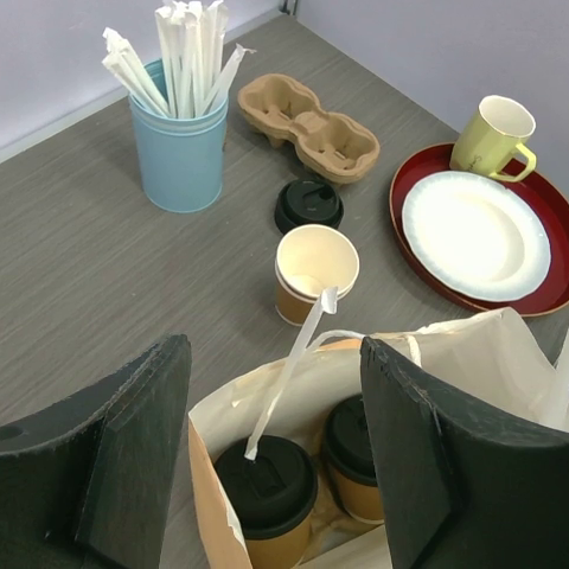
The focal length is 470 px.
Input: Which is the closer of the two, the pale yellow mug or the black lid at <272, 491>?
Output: The black lid
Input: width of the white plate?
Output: About 20.7 centimetres
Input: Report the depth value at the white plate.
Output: About 64.4 centimetres
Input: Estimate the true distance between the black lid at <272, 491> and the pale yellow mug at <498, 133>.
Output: About 53.7 centimetres
